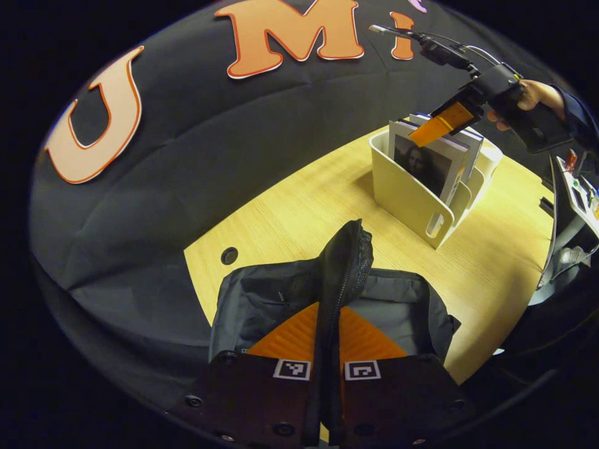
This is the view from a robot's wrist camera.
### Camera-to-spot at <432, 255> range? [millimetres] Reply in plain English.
365 mm or so.

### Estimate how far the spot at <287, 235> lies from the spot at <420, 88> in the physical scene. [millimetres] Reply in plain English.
About 835 mm apart.

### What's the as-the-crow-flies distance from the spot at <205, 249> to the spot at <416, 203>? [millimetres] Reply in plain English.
Somewhere around 589 mm.

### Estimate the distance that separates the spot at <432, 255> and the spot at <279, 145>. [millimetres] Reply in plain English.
Just about 501 mm.

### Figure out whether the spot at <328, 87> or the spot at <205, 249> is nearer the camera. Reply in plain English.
That's the spot at <328, 87>.

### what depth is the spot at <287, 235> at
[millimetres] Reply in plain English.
It's roughly 514 mm from the lens.

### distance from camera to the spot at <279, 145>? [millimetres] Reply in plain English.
About 516 mm from the camera.

